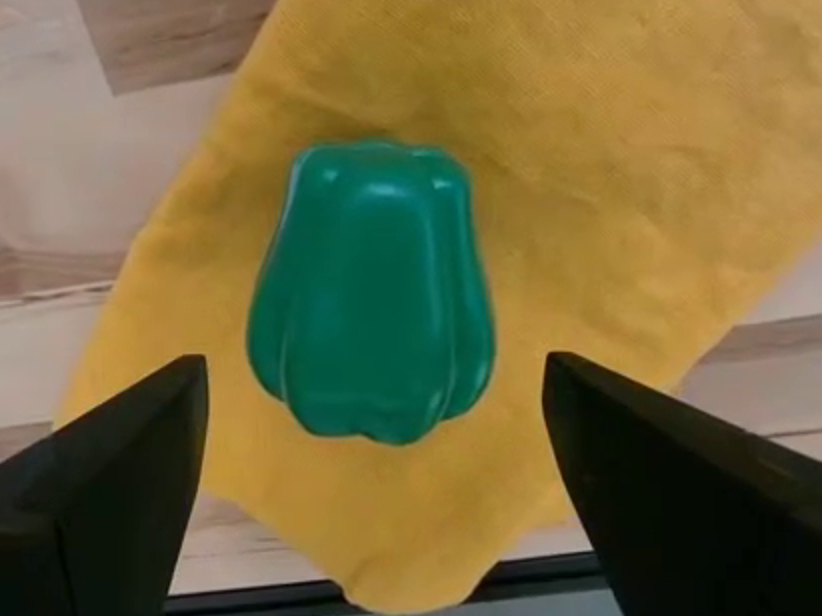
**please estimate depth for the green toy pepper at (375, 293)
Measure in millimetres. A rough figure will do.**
109 millimeters

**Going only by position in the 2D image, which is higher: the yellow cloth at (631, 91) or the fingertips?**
the yellow cloth at (631, 91)

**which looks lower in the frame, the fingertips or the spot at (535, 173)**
the fingertips

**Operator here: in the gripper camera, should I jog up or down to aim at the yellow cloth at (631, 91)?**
up

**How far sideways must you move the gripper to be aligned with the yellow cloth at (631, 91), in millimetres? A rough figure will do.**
right 47 millimeters

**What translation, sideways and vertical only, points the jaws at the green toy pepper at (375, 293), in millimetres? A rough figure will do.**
left 1 millimeter, then up 14 millimeters

